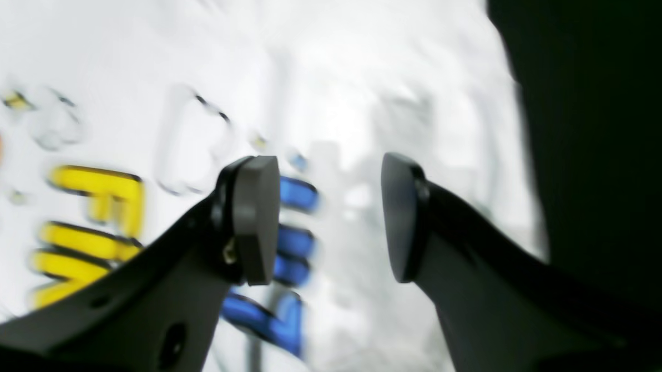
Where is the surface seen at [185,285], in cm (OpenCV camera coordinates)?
(-3.2, 2.2, 6.7)

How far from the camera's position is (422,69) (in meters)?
0.21

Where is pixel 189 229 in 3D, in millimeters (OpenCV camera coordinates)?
(-35, 11, 74)

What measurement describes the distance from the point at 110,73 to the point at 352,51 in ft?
0.56

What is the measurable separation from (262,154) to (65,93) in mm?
146

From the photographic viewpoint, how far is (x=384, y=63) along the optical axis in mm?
209

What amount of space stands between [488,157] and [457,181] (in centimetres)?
2.6

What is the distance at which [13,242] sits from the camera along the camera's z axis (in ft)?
0.68

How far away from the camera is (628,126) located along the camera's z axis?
0.21m

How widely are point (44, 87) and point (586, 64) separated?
1.243 ft

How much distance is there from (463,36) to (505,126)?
6.8cm

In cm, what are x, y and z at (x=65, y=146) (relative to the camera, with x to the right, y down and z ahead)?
(-18.5, -2.7, 20.7)

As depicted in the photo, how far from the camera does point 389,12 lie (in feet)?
0.69

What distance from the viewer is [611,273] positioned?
7.93 inches

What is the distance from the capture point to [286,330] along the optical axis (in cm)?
20.1

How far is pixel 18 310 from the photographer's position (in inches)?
8.04

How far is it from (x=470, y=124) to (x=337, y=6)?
12.3 cm

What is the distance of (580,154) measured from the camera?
20.6 centimetres
